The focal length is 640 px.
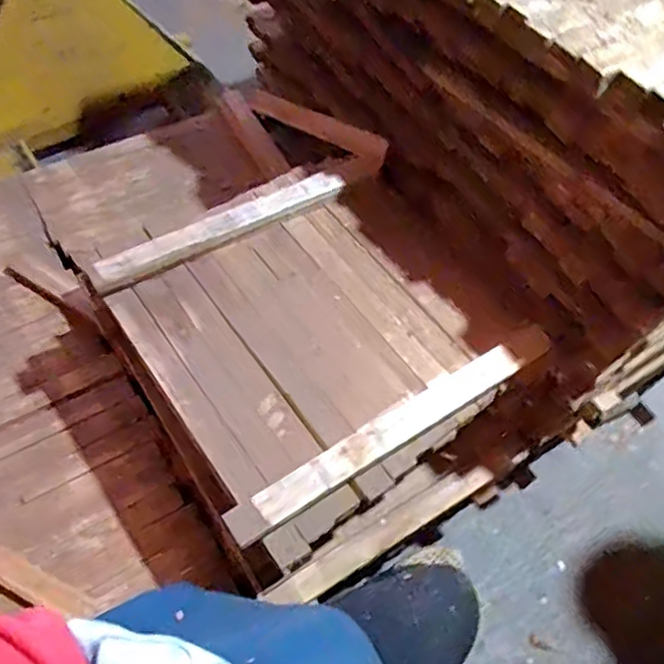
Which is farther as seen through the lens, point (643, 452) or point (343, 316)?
point (643, 452)

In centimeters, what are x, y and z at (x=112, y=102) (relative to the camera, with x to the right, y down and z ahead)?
(-56.4, -58.9, 163.9)

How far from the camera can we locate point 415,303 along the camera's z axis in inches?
37.41

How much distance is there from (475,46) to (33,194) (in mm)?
887

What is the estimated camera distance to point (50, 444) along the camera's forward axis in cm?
101.4

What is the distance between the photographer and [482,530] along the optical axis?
117.2 centimetres

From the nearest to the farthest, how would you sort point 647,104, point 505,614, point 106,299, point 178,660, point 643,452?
point 178,660
point 647,104
point 106,299
point 505,614
point 643,452

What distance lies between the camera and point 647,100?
0.720 m

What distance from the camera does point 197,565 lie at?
2.998 feet

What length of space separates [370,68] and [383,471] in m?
0.672

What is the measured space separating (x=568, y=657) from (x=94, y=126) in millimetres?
1621

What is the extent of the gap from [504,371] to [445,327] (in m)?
0.136

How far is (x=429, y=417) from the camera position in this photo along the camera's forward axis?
82.1cm

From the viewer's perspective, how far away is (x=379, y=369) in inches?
36.57

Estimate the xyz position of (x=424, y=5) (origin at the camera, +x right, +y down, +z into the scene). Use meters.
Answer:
(0.130, -0.459, 0.898)

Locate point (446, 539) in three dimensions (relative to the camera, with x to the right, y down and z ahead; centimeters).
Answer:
(20.7, 37.7, 115.8)

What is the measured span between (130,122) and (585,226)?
1327 mm

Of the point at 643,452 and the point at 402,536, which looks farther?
the point at 643,452

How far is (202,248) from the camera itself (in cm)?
95.1

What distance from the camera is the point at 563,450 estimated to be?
126.5 centimetres

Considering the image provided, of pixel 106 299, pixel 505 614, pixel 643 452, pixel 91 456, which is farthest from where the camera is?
pixel 643 452

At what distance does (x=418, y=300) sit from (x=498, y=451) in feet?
0.890

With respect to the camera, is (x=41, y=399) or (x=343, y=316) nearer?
(x=343, y=316)
